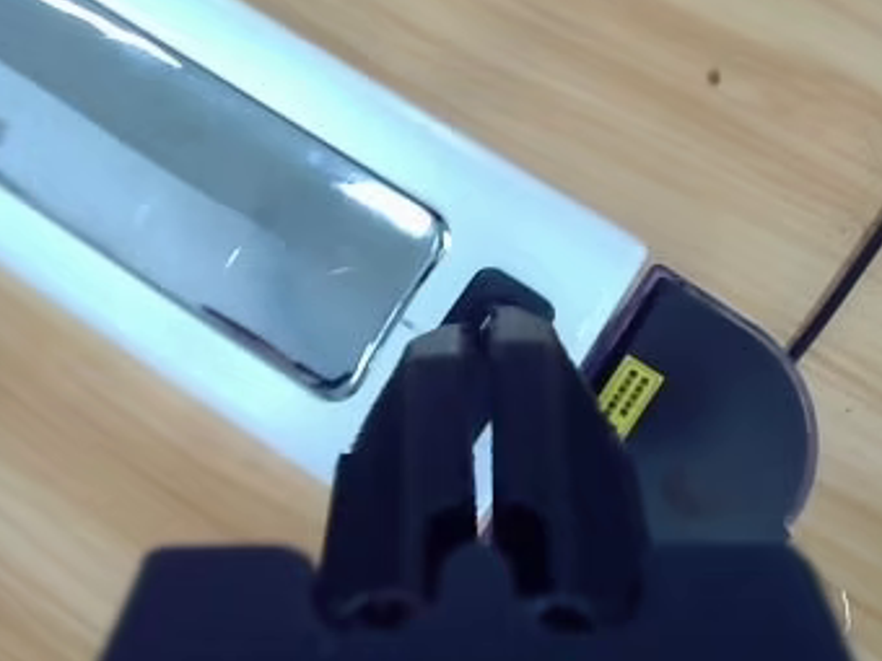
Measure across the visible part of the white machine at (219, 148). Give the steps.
Actual span ≈ 8.9 cm
Edges: (109, 334), (289, 33)
Span in pixels = √((289 - 109)² + (334 - 33)²) = 351 px
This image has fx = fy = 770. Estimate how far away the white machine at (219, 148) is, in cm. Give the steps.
Depth = focal length × actual span / span in pixels = 770 × 8.9 / 351 = 19.5 cm
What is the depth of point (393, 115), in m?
0.19
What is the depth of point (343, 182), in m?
0.17
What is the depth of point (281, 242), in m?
0.17
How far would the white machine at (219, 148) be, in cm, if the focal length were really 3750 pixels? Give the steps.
Depth = focal length × actual span / span in pixels = 3750 × 8.9 / 351 = 95.1 cm
